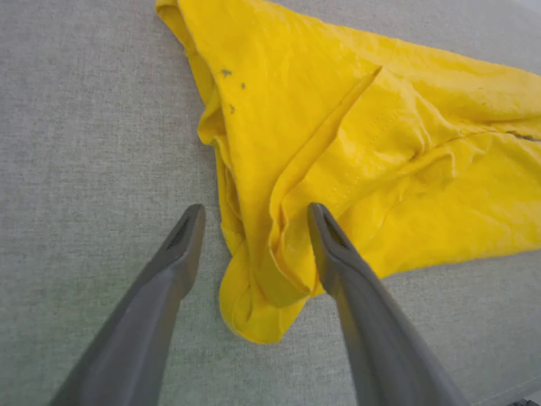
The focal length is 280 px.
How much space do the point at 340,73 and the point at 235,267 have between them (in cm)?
10.5

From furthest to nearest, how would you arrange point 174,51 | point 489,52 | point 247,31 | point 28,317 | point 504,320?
point 489,52 > point 504,320 > point 174,51 > point 247,31 > point 28,317

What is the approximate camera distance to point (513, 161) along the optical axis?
0.198 m

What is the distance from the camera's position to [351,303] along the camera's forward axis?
7.4cm

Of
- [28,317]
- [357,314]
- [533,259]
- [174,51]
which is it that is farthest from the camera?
[533,259]

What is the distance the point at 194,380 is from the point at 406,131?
14.4 centimetres

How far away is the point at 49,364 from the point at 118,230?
0.055 meters

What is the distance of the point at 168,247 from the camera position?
0.275 feet

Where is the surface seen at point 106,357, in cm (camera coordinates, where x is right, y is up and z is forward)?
(-3.3, -3.1, 5.3)

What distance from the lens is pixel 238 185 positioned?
0.361 ft

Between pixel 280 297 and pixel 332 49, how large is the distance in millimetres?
121

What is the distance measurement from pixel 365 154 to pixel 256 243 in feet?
0.200

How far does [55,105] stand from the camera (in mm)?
118

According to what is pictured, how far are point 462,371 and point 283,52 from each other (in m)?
0.196

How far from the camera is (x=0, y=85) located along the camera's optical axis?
0.112 m

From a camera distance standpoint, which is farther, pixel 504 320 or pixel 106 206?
pixel 504 320

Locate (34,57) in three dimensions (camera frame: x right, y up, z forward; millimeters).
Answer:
(-118, 73, 121)

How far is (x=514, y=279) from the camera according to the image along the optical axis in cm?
18.9

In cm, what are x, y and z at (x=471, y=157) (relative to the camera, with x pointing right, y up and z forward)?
(12.4, 2.8, 17.7)

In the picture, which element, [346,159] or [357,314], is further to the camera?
[346,159]

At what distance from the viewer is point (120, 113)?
12.7 centimetres

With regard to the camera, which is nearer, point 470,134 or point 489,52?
point 470,134

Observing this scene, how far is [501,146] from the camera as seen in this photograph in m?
0.193
